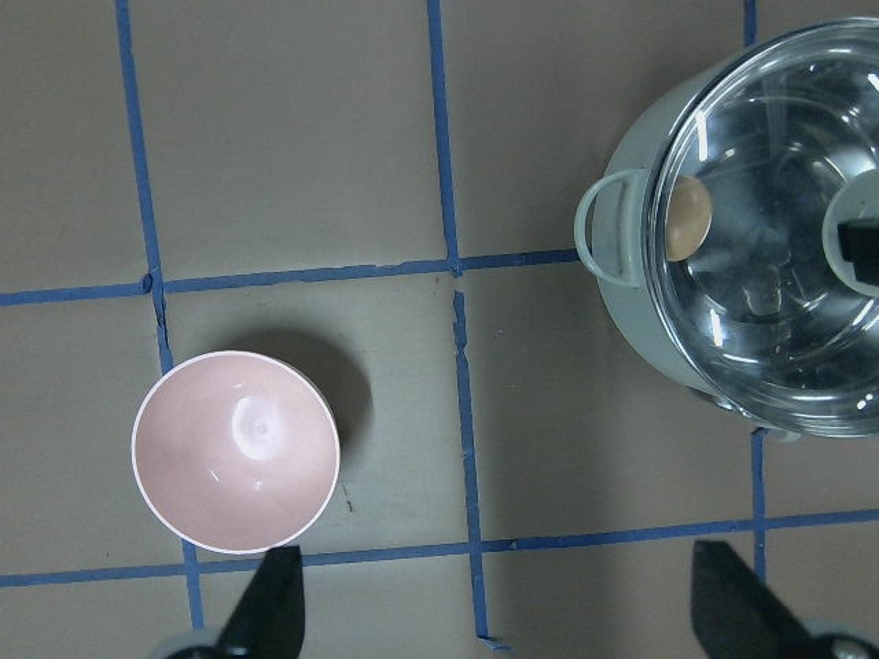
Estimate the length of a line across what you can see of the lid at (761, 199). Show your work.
Physical span ≈ 22.2 cm
Edges: (761, 47), (761, 419)
Span in pixels = 419 − 47 = 372 px
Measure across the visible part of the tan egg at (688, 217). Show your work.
Physical span ≈ 5.5 cm
Edges: (684, 258), (693, 178)
Span in pixels = √((693 − 684)² + (258 − 178)²) = 81 px
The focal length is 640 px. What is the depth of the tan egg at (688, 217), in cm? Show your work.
Distance = focal length × physical span / span in pixels = 640 × 5.5 / 81 = 43.5 cm
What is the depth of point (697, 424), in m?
0.528
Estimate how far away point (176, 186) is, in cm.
50.2
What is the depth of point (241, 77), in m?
0.493
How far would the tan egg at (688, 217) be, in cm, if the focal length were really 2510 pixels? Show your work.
Distance = focal length × physical span / span in pixels = 2510 × 5.5 / 81 = 170.4 cm
